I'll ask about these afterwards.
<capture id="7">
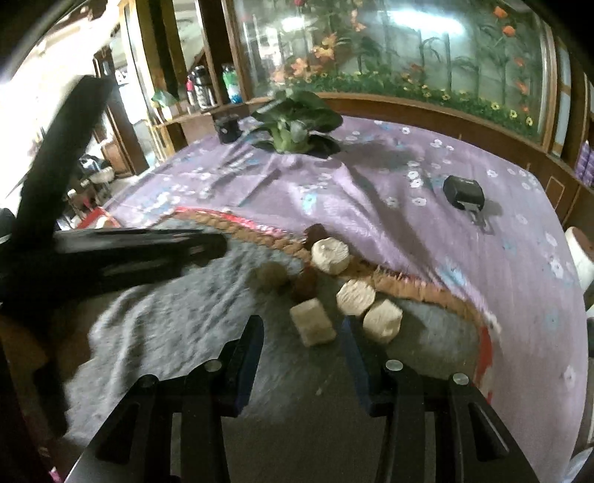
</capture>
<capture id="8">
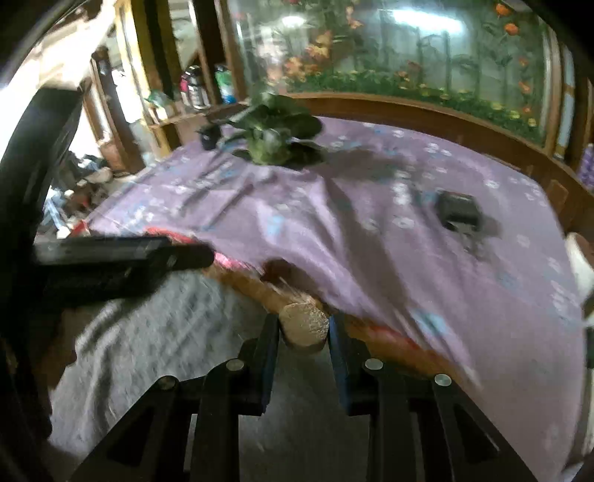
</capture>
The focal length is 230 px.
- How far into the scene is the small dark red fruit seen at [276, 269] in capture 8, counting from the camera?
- Close to 17.5 centimetres.
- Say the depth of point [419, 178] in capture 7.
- The depth is 26.8 centimetres.
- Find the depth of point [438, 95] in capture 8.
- Approximately 70.0 centimetres.
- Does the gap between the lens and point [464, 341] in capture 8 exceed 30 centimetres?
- no
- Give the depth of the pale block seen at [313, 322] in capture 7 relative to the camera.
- I'd estimate 13.2 centimetres.
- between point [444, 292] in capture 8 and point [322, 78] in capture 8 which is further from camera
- Point [322, 78] in capture 8 is the farther one.
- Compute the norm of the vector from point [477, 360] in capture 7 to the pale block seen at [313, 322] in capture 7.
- It's about 11.5 centimetres.
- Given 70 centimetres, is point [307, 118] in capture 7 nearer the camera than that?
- yes
